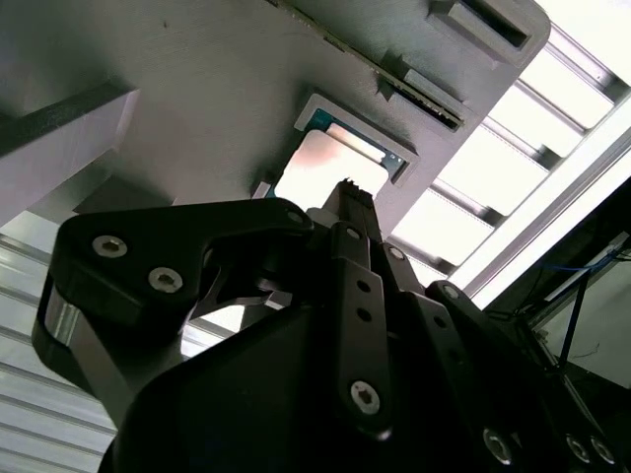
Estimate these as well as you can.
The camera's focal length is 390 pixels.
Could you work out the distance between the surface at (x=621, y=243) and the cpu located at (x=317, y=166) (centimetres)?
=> 99.9 cm.
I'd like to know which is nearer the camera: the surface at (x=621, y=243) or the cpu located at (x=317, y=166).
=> The cpu located at (x=317, y=166).
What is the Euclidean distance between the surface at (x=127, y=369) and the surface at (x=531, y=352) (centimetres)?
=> 126.1 cm.
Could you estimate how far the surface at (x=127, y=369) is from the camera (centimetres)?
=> 6.8 cm.
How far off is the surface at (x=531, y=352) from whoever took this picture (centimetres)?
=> 110.1 cm.
